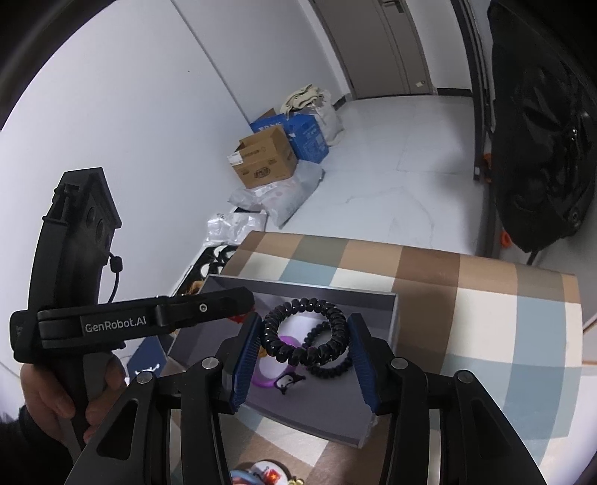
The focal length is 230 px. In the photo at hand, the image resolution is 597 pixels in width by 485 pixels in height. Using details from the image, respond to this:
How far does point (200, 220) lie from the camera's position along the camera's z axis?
1.007m

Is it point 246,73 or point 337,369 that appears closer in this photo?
point 337,369

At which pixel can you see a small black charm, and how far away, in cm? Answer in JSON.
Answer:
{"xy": [286, 382], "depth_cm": 17.0}

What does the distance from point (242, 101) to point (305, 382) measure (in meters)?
1.363

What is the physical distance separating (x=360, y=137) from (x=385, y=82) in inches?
41.91

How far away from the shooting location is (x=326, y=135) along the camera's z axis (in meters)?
1.294

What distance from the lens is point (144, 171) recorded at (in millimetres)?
728

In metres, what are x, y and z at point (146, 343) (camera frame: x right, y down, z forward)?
(-0.658, 0.348, 0.742)

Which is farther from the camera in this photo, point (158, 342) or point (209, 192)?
point (209, 192)

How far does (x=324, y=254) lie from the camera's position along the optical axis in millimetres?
264

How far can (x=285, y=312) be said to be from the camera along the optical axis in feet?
0.417

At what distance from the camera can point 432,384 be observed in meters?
0.063

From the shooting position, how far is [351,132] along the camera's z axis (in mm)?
1428

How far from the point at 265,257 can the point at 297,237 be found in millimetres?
51

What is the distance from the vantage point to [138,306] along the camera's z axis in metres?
0.084

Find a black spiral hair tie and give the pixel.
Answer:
(306,343)

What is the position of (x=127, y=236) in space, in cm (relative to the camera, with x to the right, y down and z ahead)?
(-71.9, -9.2, 72.3)

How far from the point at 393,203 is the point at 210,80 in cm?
108.5

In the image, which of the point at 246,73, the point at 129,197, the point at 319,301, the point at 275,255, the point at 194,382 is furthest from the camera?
the point at 246,73
